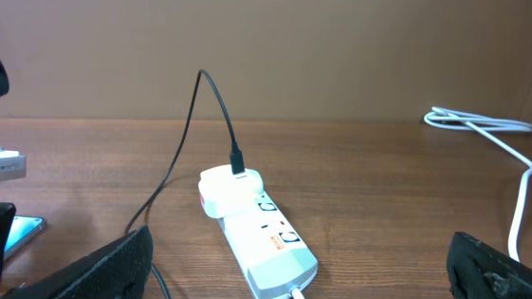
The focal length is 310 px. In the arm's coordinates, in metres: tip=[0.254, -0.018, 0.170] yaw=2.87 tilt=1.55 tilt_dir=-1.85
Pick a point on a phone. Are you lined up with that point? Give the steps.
Phone: at (28, 225)
Going straight down, the gripper lands: below the image
Error right in the image: about -0.292 m
Error up in the image: about 0.185 m
Image right, in the arm's axes = (cos(yaw), sin(yaw)) = (cos(2.87), sin(2.87)) = (-0.963, 0.268)
Image up, in the arm's axes = (-sin(yaw), cos(yaw)) = (-0.268, -0.963)
Move = error right * image right + error up * image up = -0.292 * (-0.963, 0.268) + 0.185 * (-0.268, -0.963) = (0.232, -0.256) m
Goal = tip + move = (0.254, -0.018) + (0.232, -0.256) = (0.486, -0.274) m
Length of the move = sqrt(0.232^2 + (-0.256)^2) = 0.345 m
Lined up (within 0.02 m)? 0.345 >= 0.02, so no
